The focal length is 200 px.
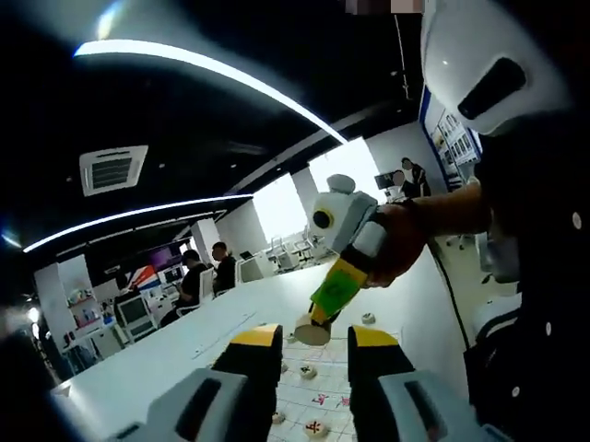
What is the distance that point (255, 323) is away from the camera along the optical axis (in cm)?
52.1

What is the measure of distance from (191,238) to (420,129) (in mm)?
7522

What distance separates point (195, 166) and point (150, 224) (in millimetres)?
2430

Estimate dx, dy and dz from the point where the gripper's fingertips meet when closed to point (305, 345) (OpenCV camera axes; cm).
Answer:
(-0.5, 15.8, 21.0)

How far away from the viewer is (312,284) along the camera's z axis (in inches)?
27.77

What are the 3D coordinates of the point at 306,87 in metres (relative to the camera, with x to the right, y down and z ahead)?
(-0.047, -2.197, 2.193)

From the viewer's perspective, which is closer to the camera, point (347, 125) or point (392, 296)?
point (392, 296)

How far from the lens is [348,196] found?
0.22 metres

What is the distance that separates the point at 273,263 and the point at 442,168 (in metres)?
4.52

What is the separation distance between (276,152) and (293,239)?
2221mm

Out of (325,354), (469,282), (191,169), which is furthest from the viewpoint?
(191,169)

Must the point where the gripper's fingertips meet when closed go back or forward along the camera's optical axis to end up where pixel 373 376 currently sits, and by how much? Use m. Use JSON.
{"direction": "back", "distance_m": 0.064}

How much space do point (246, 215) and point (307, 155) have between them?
2.62 m

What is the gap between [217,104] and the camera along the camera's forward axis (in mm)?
1816

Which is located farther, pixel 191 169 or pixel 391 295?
pixel 191 169

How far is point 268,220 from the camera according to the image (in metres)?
5.56

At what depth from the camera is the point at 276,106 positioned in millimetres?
2445

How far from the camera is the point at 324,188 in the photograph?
15.676ft

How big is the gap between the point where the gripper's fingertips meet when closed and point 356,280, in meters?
0.04

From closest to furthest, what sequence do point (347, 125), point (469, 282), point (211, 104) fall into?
point (469, 282) → point (211, 104) → point (347, 125)

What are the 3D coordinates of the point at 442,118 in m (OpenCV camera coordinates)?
(2.160, -1.943, 2.137)

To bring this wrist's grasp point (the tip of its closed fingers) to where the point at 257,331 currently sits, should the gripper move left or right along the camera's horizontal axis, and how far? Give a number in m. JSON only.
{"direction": "left", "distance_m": 0.027}

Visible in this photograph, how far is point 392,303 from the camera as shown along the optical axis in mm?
363

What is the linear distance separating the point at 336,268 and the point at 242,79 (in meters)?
2.00

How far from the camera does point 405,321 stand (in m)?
0.28

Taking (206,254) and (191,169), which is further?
(206,254)

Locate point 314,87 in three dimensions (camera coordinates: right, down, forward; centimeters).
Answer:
(7.6, -225.0, 226.7)
